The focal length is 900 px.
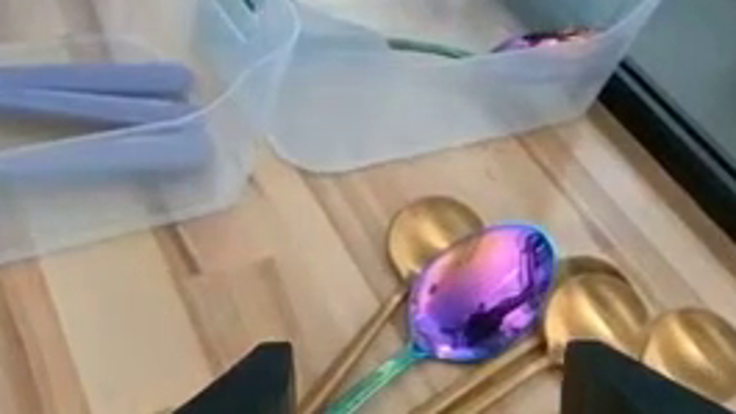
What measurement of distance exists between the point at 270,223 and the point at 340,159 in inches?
1.89

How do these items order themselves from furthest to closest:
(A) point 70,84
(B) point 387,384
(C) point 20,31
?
(C) point 20,31 > (A) point 70,84 > (B) point 387,384

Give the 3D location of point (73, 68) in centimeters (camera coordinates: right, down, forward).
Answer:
(-12.5, -5.9, 38.0)

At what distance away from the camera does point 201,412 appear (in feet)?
0.269

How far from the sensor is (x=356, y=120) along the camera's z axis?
0.381m

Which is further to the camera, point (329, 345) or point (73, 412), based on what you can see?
point (329, 345)

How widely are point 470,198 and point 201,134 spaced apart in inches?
5.26

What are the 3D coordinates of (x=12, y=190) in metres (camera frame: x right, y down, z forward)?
(-0.117, -0.006, 0.293)

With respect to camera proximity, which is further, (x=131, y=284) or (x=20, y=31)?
(x=20, y=31)

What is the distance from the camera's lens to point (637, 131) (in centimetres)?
45.7

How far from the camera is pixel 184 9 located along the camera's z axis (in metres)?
0.447

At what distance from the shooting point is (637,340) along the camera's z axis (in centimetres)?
33.7

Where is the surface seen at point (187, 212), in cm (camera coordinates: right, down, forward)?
(-7.0, 0.2, 34.9)

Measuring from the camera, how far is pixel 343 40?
0.349m

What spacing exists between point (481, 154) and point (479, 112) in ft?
0.071

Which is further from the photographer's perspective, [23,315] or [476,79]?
[476,79]

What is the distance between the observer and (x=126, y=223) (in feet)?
1.097

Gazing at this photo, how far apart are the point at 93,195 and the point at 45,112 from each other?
0.224ft

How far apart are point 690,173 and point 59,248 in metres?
0.291

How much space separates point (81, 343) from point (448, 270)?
0.133 meters

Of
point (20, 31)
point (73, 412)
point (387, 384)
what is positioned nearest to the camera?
point (73, 412)

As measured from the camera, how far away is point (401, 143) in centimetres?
40.1

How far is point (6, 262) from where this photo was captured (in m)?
0.316
